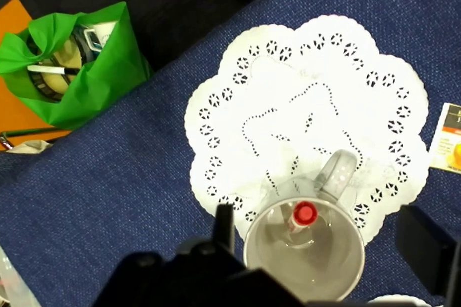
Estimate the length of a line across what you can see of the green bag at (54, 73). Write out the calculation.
True size ≈ 33.4 cm
Endpoints: (10, 91), (136, 43)
Size in the image = √((136 - 10)² + (91 - 43)²) = 135 px
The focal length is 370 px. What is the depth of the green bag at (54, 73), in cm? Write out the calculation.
Depth = focal length · true size / size in the image = 370 · 33.4 / 135 = 91.5 cm
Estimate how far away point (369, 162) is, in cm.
37.2
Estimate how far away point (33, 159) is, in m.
0.422
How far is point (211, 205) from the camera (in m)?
0.398
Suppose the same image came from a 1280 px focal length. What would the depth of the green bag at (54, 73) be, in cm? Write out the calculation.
Depth = focal length · true size / size in the image = 1280 · 33.4 / 135 = 316.7 cm
